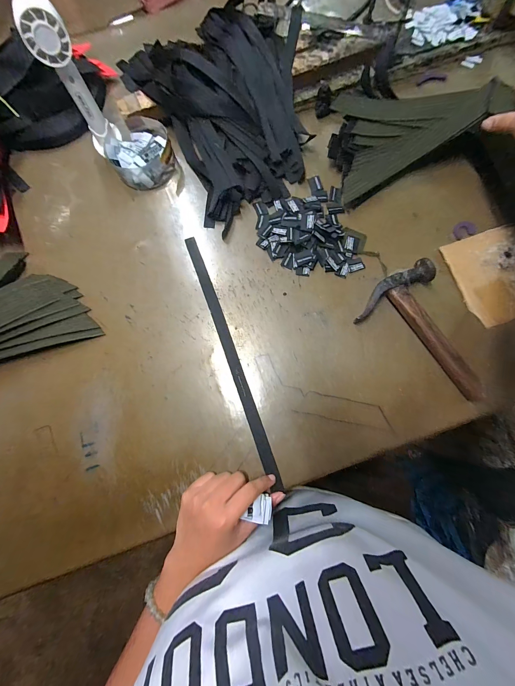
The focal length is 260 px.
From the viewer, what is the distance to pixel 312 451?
337 mm

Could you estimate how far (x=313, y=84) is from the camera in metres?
0.426

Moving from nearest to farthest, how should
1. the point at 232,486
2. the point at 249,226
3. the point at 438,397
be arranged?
the point at 232,486
the point at 438,397
the point at 249,226

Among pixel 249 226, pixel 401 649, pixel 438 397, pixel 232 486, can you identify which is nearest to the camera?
pixel 401 649

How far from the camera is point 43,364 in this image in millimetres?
377

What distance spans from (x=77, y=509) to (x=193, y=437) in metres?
0.171

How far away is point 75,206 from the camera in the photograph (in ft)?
1.370

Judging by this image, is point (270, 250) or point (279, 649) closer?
point (279, 649)

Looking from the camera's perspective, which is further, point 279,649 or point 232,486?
point 232,486

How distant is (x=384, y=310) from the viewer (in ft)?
1.208

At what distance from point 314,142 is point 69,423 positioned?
0.565 m

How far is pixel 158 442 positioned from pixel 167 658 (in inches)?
7.66

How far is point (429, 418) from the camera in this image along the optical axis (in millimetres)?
332

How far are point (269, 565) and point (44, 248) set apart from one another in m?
0.515

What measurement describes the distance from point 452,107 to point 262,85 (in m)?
0.265

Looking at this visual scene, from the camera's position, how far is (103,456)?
34.8cm

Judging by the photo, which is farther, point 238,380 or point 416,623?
point 238,380

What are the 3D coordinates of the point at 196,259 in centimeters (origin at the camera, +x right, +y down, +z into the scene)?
(-9.1, -12.6, 39.6)

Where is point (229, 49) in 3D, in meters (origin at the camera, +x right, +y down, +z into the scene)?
(-0.041, -0.430, 0.386)

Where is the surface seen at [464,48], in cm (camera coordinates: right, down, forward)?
(34.6, -49.2, 44.0)

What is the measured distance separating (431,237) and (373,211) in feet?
0.304

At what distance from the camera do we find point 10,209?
0.409m

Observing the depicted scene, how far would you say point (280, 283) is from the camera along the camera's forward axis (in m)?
0.382
